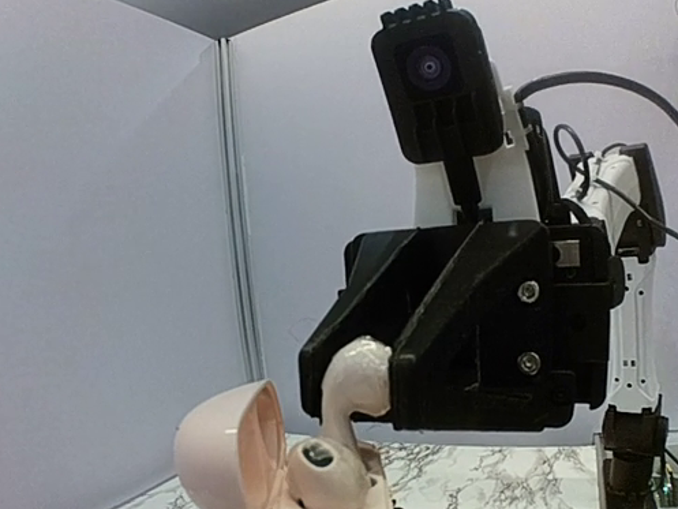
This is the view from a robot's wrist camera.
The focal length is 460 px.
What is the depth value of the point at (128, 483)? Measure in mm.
Estimated at 684 millimetres.
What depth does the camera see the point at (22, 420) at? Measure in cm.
Maybe 53.5 centimetres.
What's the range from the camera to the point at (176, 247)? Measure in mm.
Maybe 880 millimetres.
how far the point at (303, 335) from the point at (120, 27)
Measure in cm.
~75.5 centimetres
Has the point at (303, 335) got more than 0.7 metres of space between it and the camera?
yes
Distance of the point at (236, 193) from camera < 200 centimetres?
yes
